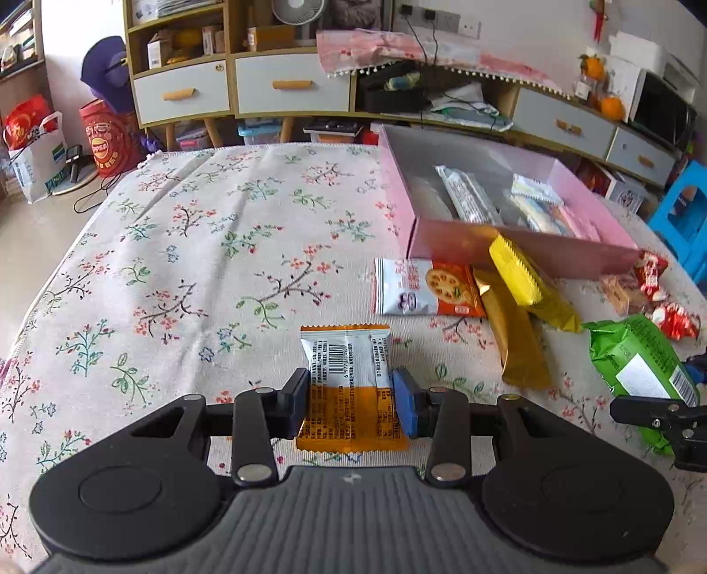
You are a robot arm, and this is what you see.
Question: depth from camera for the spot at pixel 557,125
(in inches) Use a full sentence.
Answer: The spot at pixel 557,125 appears at a camera distance of 34.5 in.

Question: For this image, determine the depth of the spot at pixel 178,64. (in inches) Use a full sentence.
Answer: From the lens, the spot at pixel 178,64 is about 29.5 in away.

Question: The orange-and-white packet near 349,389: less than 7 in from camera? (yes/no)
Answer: Yes.

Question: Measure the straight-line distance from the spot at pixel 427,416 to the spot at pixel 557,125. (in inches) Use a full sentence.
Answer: The segment joining the spot at pixel 427,416 and the spot at pixel 557,125 has a length of 48.9 in.

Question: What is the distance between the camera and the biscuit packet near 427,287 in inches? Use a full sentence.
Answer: The distance from the camera to the biscuit packet near 427,287 is 8.4 in.

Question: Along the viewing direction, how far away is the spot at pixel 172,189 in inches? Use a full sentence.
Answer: The depth of the spot at pixel 172,189 is 12.2 in.

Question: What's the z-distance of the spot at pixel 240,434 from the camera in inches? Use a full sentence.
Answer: The spot at pixel 240,434 appears at a camera distance of 2.9 in.

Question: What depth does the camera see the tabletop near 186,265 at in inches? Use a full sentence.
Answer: The camera sees the tabletop near 186,265 at a depth of 9.1 in.

